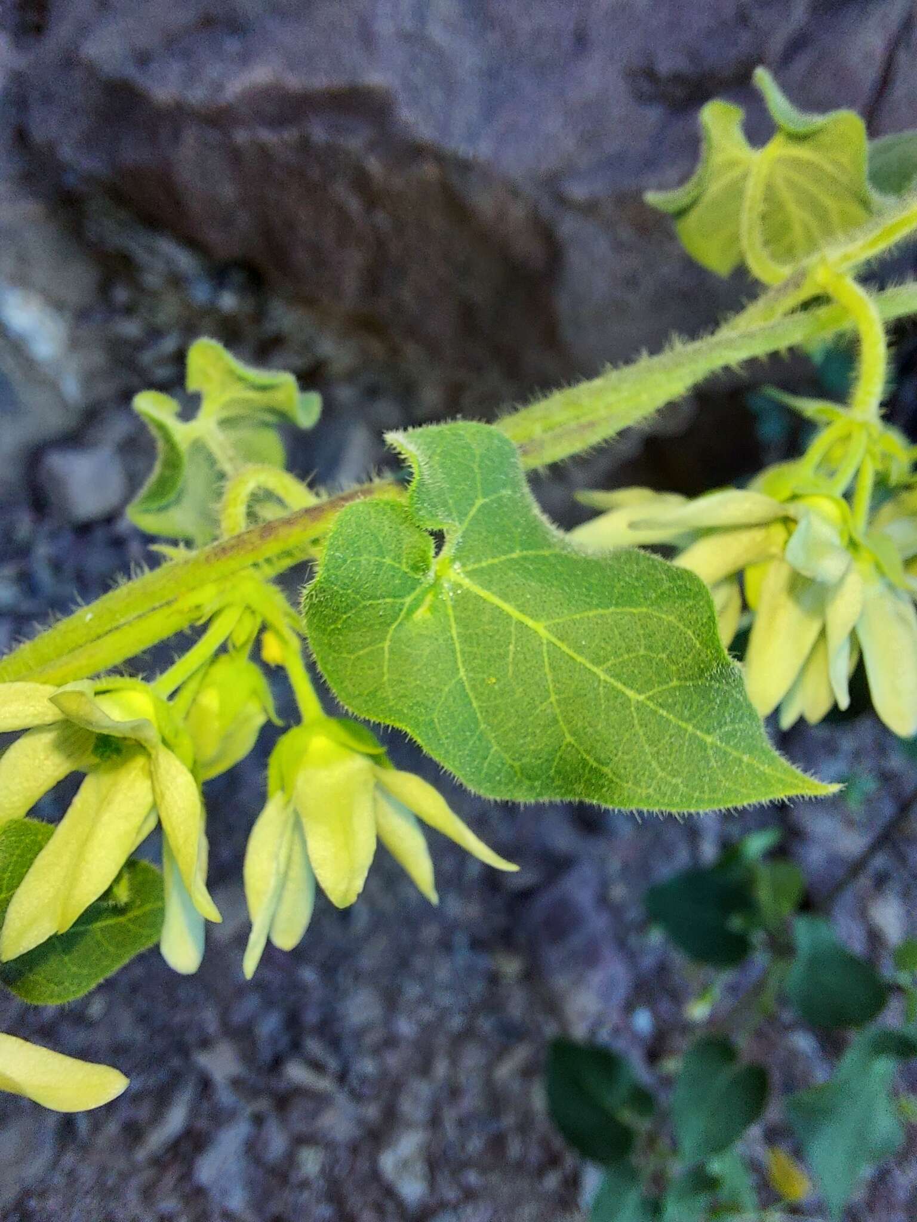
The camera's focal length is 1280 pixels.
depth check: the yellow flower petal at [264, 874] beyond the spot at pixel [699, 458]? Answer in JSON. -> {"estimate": false}
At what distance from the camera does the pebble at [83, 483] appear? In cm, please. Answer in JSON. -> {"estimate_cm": 19.6}
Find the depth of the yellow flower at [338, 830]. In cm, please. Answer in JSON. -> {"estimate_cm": 9.1}
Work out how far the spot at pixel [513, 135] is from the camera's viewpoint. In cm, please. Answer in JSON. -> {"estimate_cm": 17.6}
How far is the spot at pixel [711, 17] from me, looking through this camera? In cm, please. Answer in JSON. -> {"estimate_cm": 16.4}
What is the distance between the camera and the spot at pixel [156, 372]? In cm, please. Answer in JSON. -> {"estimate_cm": 20.3}
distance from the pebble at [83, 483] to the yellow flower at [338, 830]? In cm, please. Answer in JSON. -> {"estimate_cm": 12.1}
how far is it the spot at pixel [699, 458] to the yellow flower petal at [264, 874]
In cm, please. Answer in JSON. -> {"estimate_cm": 15.7}
